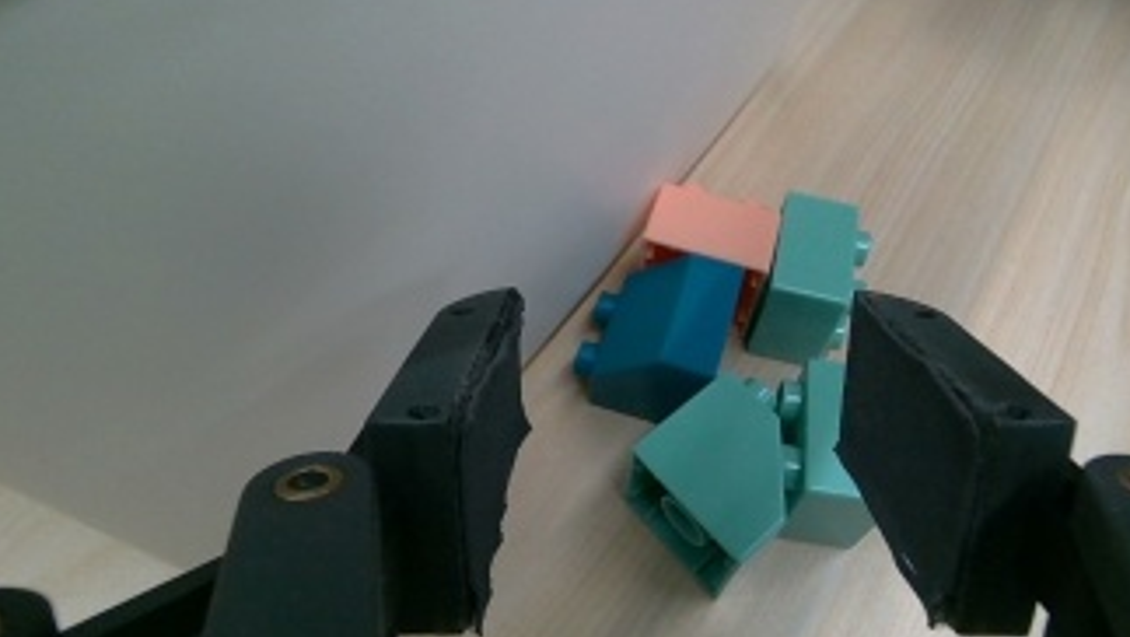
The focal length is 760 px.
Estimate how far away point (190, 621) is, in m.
0.064
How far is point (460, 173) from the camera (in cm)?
11.8
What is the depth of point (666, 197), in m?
0.194
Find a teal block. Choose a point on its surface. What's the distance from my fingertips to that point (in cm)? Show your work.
Where the fingertips would meet: pixel (686, 365), depth ≈ 11.4 cm
Teal block: pixel (799, 323), depth ≈ 18.9 cm
Ahead = object depth - fingertip depth = 18.9 - 11.4 = 7.5 cm
Right of the fingertips ≈ 3.4 cm
Down from the fingertips ≈ -0.5 cm
Straight-line distance = sqrt(ahead^2 + right^2 + down^2) = sqrt(7.5^2 + 3.4^2 + (-0.5)^2) = 8.2 cm
